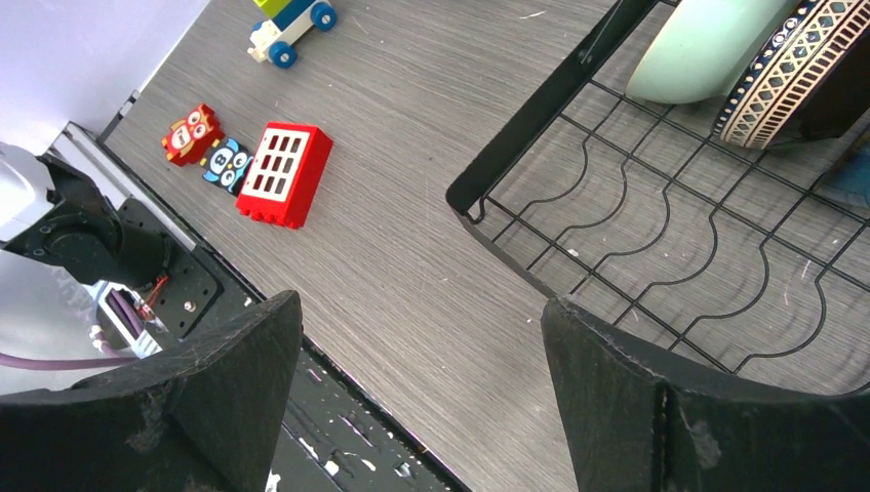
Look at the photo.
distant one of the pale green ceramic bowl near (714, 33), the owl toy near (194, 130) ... the owl toy
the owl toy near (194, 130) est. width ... 3 inches
